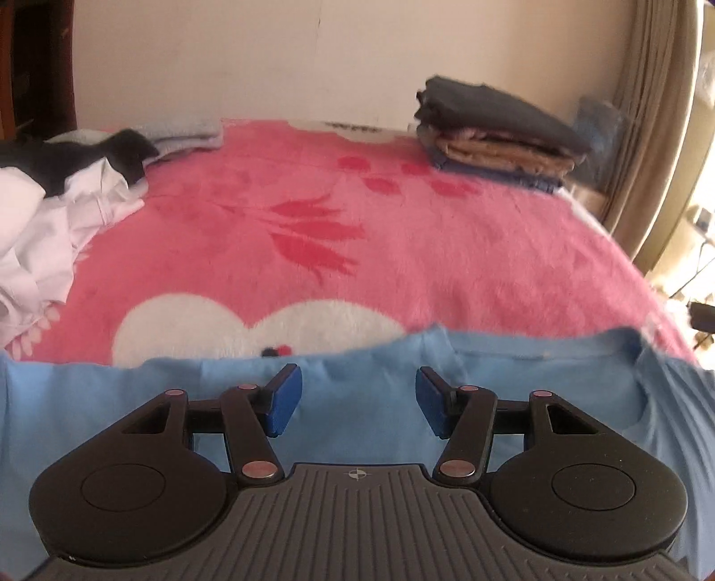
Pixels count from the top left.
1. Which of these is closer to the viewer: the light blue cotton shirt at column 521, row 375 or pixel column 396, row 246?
The light blue cotton shirt at column 521, row 375
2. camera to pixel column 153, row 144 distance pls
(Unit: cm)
34.3 centimetres
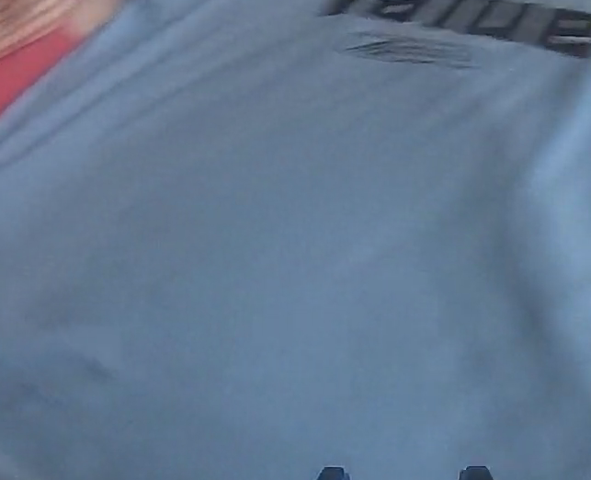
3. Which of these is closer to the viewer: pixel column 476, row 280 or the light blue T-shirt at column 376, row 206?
Pixel column 476, row 280
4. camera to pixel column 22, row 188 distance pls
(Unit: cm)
35.8 centimetres
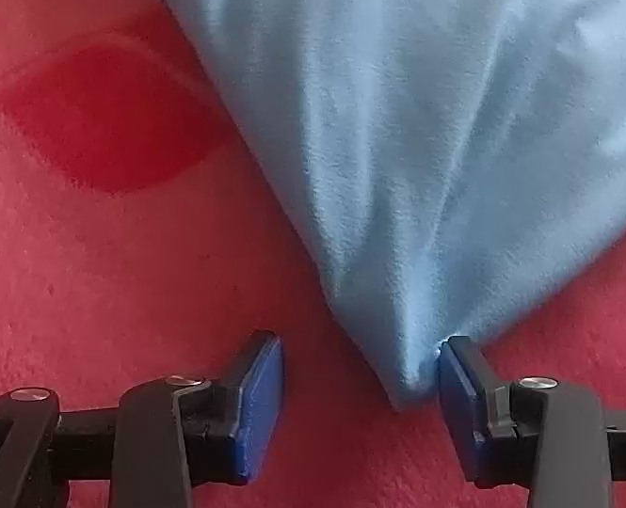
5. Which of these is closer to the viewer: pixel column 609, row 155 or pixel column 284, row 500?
Pixel column 284, row 500
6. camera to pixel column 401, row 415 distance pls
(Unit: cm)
17.5 centimetres
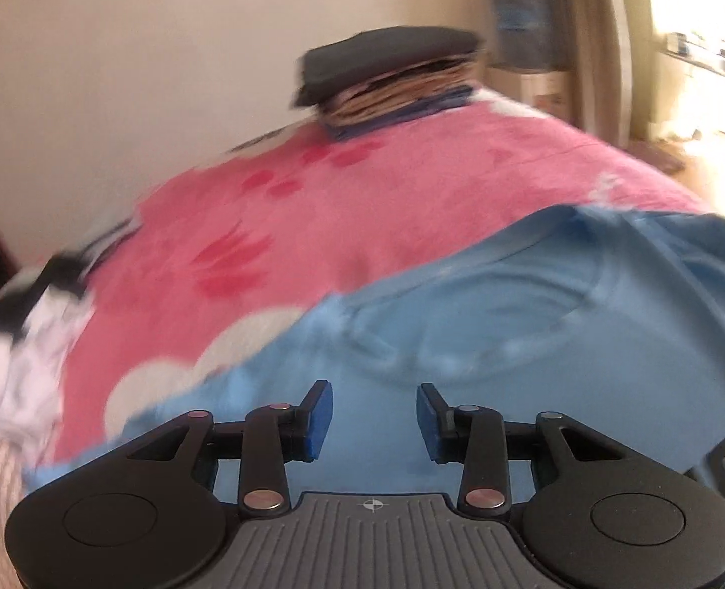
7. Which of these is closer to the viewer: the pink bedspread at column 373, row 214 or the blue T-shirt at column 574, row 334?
The blue T-shirt
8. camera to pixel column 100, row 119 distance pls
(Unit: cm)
106.7 centimetres
